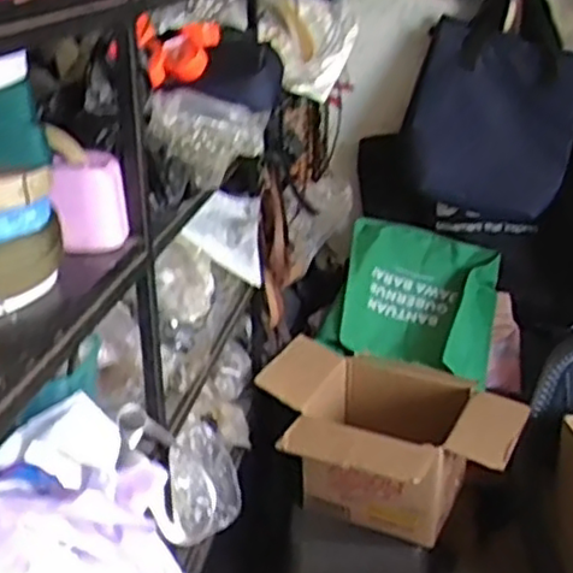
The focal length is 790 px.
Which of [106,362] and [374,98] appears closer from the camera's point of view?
[106,362]

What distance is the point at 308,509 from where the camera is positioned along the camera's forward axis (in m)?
1.51

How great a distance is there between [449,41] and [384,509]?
0.95 m

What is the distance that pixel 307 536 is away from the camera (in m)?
1.53

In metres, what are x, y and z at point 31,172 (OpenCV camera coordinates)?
(-0.224, -0.100, 0.709)

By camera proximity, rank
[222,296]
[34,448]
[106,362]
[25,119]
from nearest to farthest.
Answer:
1. [25,119]
2. [34,448]
3. [106,362]
4. [222,296]

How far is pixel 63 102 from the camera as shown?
92.6 centimetres

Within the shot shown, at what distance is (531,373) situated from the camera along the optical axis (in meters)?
1.70

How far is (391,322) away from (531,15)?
0.69m

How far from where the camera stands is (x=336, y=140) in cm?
172.4

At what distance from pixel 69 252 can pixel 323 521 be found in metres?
0.89

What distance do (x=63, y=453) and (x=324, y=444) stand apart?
0.64 m

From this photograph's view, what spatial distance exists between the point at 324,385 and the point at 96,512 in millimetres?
846

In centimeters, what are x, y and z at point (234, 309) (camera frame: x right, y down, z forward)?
(-8.2, 3.7, 125.1)

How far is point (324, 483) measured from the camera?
4.793 ft

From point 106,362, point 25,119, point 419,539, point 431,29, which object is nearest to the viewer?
point 25,119

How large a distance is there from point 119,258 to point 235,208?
0.53 meters

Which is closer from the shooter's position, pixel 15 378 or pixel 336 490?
pixel 15 378

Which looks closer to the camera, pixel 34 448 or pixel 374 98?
pixel 34 448

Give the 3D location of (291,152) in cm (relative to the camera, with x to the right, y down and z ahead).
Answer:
(0.9, -21.6, 129.0)

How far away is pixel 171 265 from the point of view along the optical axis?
113.0cm

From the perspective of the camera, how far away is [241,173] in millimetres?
1365

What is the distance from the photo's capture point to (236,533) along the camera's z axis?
68.67 inches
